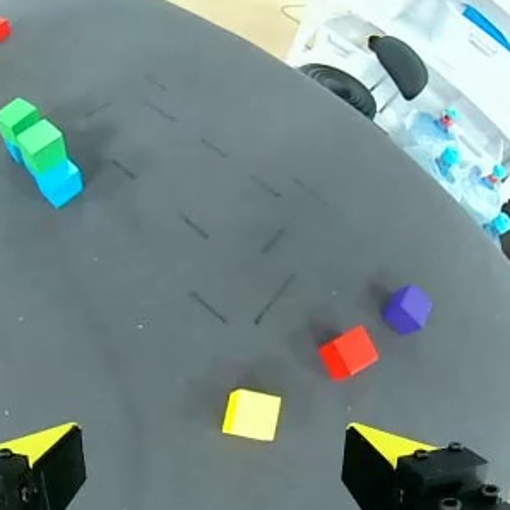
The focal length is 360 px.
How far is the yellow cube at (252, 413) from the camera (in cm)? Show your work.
Physical size ≈ 3.1 cm
Edges: (247, 438), (257, 392)
Apparent size = √((257 - 247)² + (438 - 392)²) = 47 px
Depth = focal length · physical size / apparent size = 360 · 3.1 / 47 = 23.7 cm
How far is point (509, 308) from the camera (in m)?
0.36
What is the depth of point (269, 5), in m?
1.81
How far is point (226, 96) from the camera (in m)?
0.37
